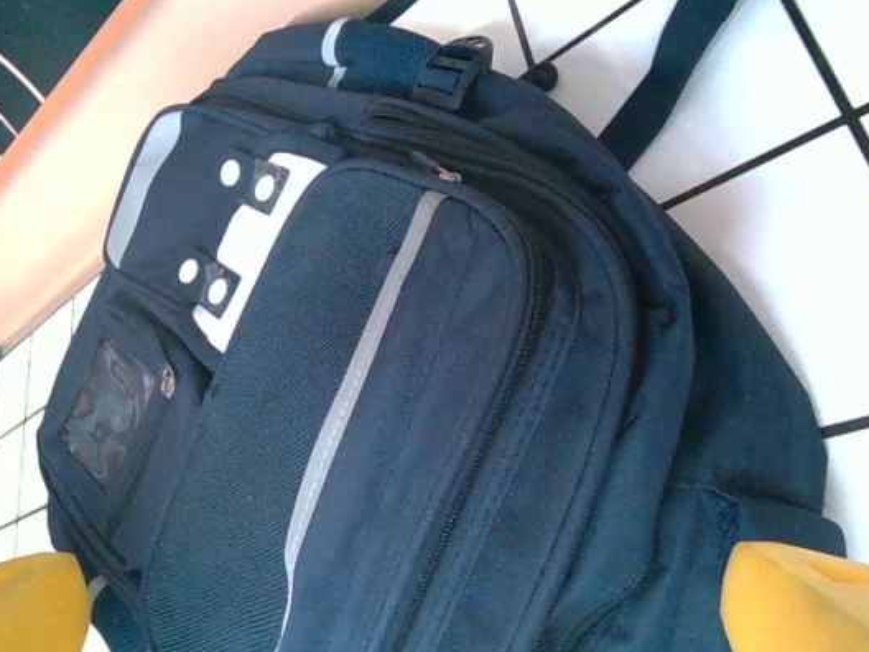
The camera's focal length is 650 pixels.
(1) To shove the dark strap @ (683,50) toward the middle of the image, which side of it do you press on, right or left?
Solution: right
(2) If the arm jogs its gripper a bit to the left in the camera image, does that move it away from or toward the dark strap @ (683,50)?
Solution: away from
